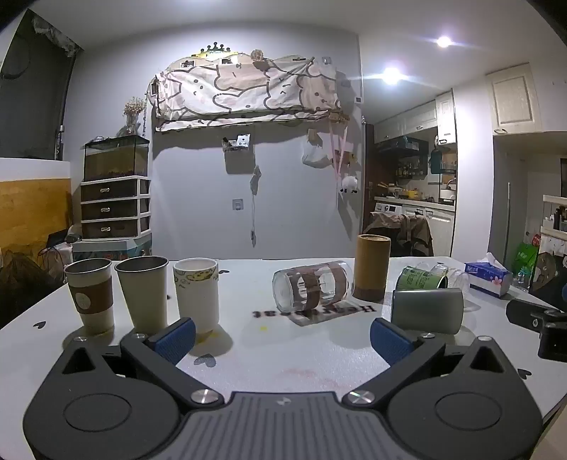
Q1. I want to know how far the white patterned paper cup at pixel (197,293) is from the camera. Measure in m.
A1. About 0.330 m.

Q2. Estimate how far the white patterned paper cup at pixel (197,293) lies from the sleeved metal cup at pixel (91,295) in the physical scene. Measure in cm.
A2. It comes to 16.1 cm.

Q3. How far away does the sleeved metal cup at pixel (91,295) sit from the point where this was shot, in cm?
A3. The sleeved metal cup at pixel (91,295) sits about 29.9 cm away.

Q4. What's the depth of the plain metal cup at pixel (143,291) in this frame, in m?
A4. I'd say 0.317 m.

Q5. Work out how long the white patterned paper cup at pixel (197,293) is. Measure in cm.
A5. I'd say 11.3 cm.

